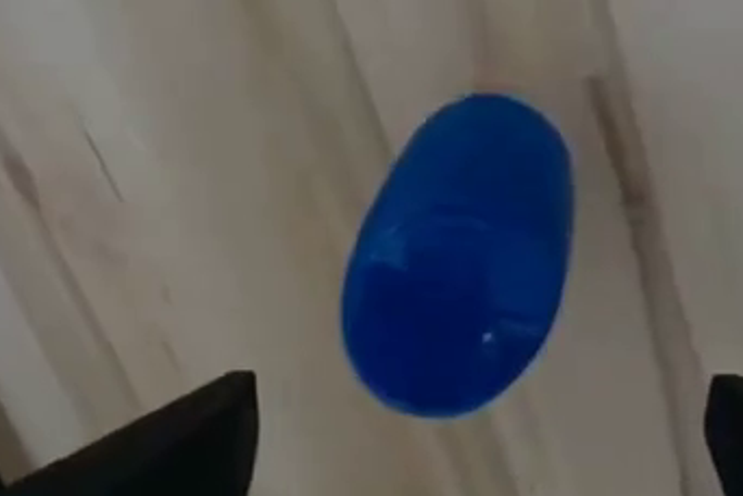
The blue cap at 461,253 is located 3 centimeters from the end effector's fingertips.
